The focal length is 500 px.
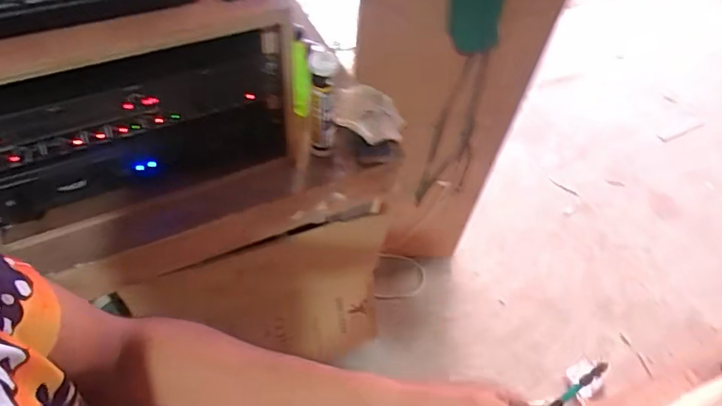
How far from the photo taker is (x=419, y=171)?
1356 millimetres

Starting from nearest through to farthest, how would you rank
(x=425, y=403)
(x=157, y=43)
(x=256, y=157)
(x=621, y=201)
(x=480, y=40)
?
1. (x=425, y=403)
2. (x=157, y=43)
3. (x=256, y=157)
4. (x=480, y=40)
5. (x=621, y=201)

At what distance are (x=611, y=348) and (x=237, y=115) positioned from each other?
4.934 ft

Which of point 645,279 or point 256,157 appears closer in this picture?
point 256,157

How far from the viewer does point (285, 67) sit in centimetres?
80.7

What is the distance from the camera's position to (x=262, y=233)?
95.6cm

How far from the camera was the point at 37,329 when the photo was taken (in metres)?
0.312

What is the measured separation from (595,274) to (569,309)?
0.207 metres

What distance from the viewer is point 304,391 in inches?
14.65

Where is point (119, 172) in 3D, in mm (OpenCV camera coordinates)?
(-406, -51, 840)

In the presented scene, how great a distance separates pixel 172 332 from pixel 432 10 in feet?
2.707

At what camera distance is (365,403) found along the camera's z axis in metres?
0.351

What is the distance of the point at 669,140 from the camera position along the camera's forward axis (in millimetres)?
2392

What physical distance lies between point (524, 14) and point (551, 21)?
0.238 feet

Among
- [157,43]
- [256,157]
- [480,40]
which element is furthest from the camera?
[480,40]

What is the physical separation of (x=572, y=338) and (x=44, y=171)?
5.310 ft

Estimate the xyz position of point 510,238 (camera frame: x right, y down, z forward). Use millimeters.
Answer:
(580, 136, 1943)

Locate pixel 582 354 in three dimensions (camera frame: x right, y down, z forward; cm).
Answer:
(74.1, 50.6, 167.3)

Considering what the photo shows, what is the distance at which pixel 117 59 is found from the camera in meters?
0.660

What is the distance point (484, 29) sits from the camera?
3.440ft

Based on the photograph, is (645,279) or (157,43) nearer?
(157,43)

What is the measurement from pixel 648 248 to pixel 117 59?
2.061m

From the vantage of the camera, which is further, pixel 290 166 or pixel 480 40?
pixel 480 40
